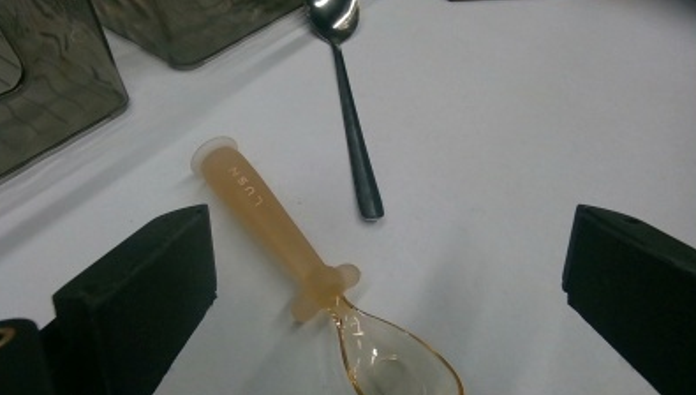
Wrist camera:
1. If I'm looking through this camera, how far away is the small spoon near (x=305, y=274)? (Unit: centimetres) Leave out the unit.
13.3
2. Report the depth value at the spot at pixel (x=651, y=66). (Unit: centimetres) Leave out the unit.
27.2
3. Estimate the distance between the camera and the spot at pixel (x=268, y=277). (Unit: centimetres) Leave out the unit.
14.3
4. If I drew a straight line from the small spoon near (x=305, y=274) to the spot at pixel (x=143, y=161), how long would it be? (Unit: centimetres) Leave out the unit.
9.3
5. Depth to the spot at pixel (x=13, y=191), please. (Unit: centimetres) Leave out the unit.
15.2
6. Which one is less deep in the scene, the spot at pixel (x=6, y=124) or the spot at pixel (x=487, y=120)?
spot at pixel (x=6, y=124)
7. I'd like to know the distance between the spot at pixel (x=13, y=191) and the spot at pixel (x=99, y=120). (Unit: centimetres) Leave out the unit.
4.4
